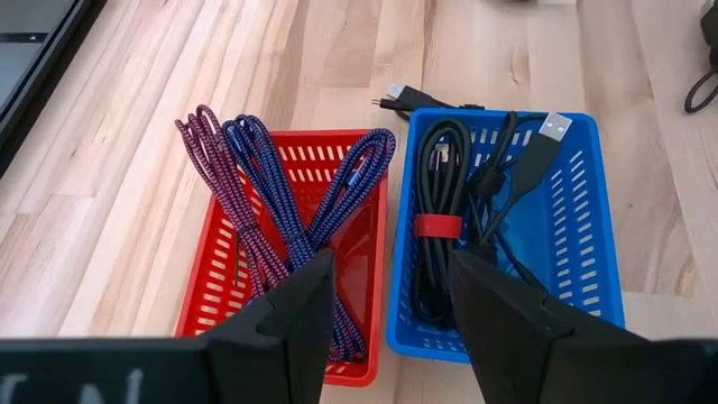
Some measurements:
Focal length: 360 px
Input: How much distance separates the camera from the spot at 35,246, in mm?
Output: 306 mm
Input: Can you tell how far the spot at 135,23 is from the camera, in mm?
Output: 415 mm
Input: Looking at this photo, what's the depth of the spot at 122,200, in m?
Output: 0.313 m
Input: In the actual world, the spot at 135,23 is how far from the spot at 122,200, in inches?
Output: 9.3 in
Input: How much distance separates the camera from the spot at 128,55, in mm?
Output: 392 mm
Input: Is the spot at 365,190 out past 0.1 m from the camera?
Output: Yes
